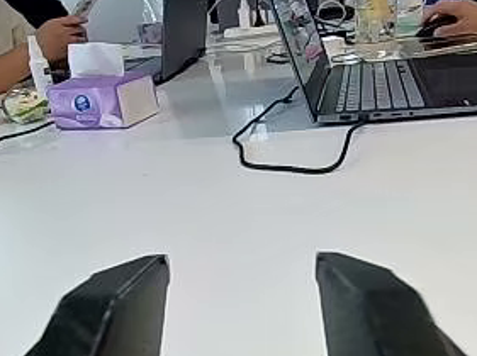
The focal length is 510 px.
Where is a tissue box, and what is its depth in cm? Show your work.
Pixel: (106, 102)
Edge pixels: (51, 108), (155, 96)
Apparent size = √((155 − 51)² + (108 − 96)²) = 105 px
True size ≈ 15.0 cm
Depth = focal length × true size / apparent size = 510 × 15.0 / 105 = 72.9 cm
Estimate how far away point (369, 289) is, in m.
0.076
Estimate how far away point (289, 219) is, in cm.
39.6
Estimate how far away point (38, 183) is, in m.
0.548
